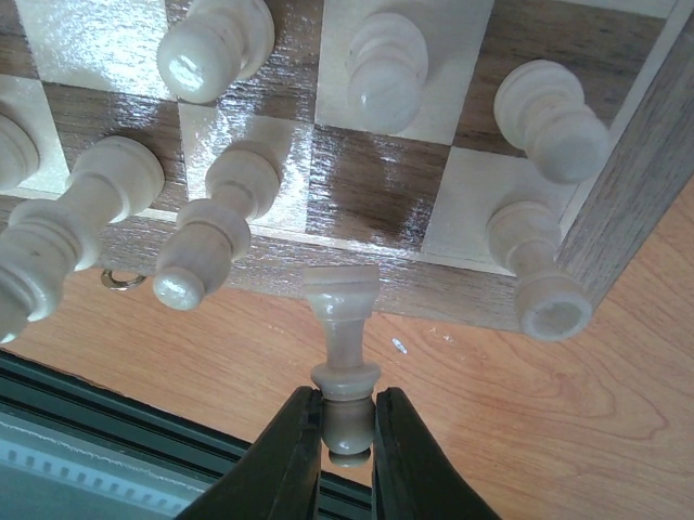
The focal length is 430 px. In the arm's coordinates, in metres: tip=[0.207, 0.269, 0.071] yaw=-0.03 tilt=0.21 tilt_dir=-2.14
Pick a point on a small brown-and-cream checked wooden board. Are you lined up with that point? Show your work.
Small brown-and-cream checked wooden board: pixel (403, 203)
Where the gripper would land: (353, 402)
Offset right in the picture ≈ 0.009 m
Offset up in the picture ≈ 0.031 m
Picture right, in the arm's axes = (cos(yaw), sin(yaw)) = (cos(-0.03), sin(-0.03)) = (1.000, -0.030)
Picture up, in the arm's axes = (-sin(yaw), cos(yaw)) = (0.030, 1.000)
Move = offset right · picture right + offset up · picture up = 0.009 · (1.000, -0.030) + 0.031 · (0.030, 1.000) = (0.010, 0.031) m
New position = tip + move = (0.207, 0.269) + (0.010, 0.031) = (0.217, 0.300) m
Distance to move = √(0.010² + 0.031²) = 0.033 m
Lined up (within 0.02 m)? 0.033 ≥ 0.02, so no
